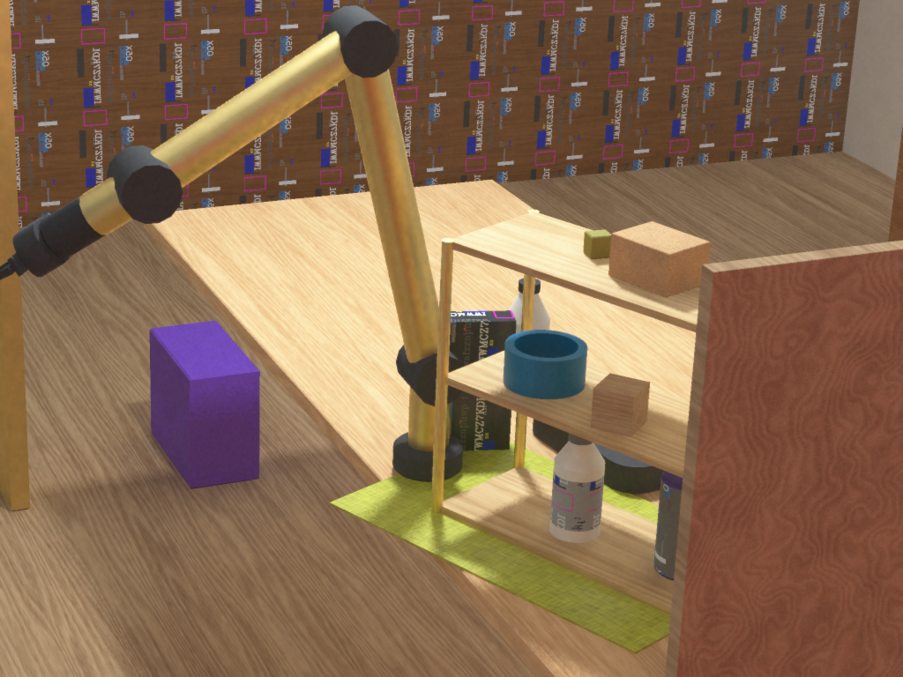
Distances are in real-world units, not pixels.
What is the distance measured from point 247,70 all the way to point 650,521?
321.8cm

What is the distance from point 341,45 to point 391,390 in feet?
2.162

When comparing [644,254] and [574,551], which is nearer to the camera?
[644,254]

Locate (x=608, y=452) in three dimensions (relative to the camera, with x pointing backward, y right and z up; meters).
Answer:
(-2.741, 0.203, -0.148)

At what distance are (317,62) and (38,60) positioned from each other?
308.0 centimetres

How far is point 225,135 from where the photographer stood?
233.0cm

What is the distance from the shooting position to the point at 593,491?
247.2 cm

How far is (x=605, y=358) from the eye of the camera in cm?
305.1

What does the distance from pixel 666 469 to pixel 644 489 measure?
1.098 ft

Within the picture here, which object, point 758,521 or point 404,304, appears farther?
point 404,304

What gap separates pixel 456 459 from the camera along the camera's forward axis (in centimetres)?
265.2

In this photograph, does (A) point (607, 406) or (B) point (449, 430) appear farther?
(B) point (449, 430)

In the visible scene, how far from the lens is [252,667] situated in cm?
349.7

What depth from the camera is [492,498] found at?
2.592 m

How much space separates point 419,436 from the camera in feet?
8.673

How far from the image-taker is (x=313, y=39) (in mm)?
5574

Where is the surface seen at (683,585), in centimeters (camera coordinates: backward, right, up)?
(-192.9, 21.2, -22.6)
